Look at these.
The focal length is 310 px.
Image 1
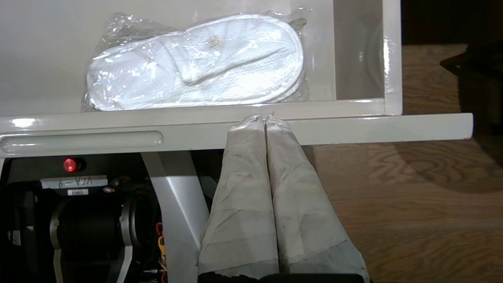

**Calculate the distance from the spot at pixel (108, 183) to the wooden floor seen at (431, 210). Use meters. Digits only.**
0.786

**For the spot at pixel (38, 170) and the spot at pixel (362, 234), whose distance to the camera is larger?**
spot at pixel (362, 234)

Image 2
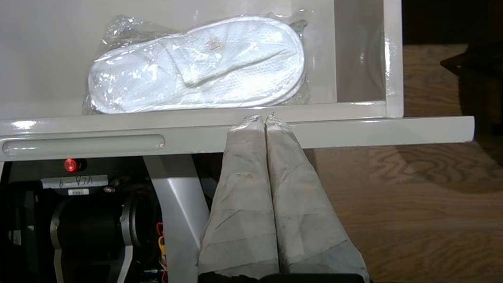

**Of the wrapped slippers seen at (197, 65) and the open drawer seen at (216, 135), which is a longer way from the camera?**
wrapped slippers

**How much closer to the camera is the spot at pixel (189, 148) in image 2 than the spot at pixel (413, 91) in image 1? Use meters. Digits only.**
0.580

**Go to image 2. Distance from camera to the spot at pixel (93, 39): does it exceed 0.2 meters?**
yes

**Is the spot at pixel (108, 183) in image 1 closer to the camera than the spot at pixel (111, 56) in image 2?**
no

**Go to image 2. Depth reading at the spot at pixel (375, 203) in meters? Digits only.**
0.806

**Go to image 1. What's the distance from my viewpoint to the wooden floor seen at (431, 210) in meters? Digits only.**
0.811

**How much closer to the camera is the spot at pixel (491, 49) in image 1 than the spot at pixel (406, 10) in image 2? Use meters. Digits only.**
0.142

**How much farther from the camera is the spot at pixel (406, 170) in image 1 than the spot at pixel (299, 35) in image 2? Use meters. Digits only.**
0.439

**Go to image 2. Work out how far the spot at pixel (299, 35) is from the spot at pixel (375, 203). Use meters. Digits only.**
0.589

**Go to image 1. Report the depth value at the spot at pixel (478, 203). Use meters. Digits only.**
0.815

